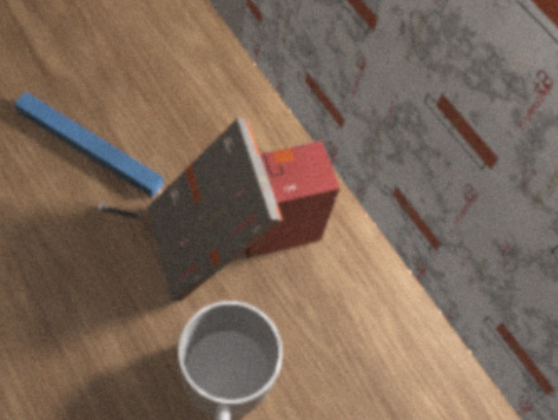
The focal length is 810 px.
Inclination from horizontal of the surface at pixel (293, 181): 0 degrees
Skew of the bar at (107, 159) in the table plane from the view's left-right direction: 32 degrees
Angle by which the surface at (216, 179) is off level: 57 degrees
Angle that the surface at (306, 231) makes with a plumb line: 0 degrees
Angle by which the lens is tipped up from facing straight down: 28 degrees
